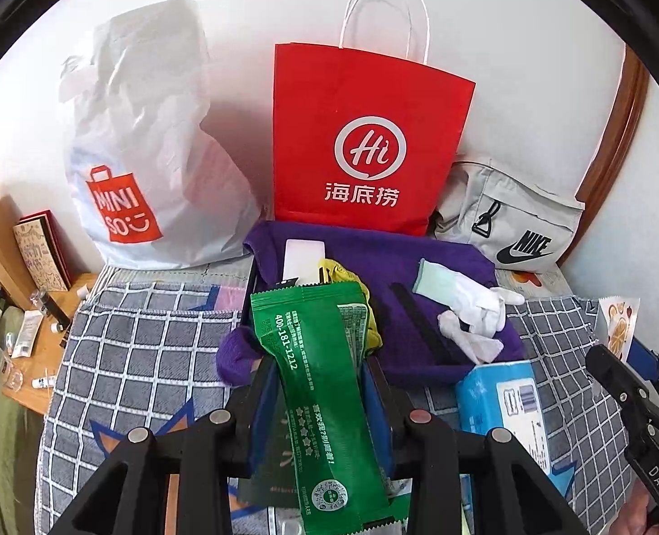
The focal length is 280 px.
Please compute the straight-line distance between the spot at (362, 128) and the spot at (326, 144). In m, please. 0.046
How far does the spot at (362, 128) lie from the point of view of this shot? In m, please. 0.288
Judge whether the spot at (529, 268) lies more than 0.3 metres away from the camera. Yes
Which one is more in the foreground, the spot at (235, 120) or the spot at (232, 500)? spot at (232, 500)
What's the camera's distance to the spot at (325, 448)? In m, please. 0.098
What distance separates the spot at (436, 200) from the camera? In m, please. 0.369
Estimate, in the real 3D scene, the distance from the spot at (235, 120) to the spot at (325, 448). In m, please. 0.425
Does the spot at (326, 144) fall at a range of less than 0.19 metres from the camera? No
